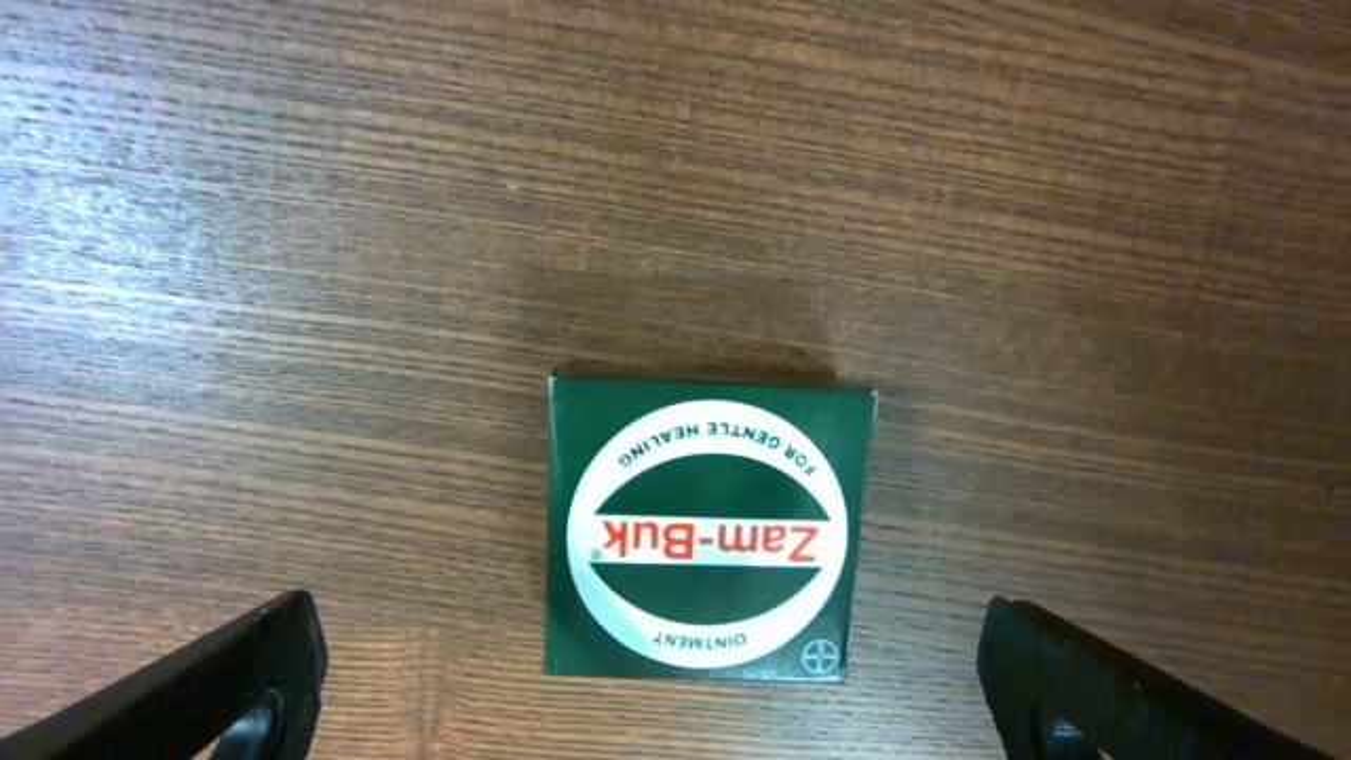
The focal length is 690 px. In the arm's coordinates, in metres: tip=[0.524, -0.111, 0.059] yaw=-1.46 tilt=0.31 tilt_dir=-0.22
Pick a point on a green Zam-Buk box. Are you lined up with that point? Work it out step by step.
Green Zam-Buk box: at (710, 524)
Spot straight below the gripper: (648, 527)
Error right in the image ≈ 0.012 m
Error up in the image ≈ 0.000 m
Image right, in the arm's axes = (cos(yaw), sin(yaw)) = (cos(-1.46), sin(-1.46)) = (0.111, -0.994)
Image up, in the arm's axes = (-sin(yaw), cos(yaw)) = (0.994, 0.111)
Move = error right · image right + error up · image up = 0.012 · (0.111, -0.994) + 0.000 · (0.994, 0.111) = (0.001, -0.012) m
New position = tip + move = (0.524, -0.111) + (0.001, -0.012) = (0.525, -0.123) m
Length of the move = √(0.001² + (-0.012)²) = 0.012 m
Lined up (within 0.02 m)? 0.012 < 0.02, so yes
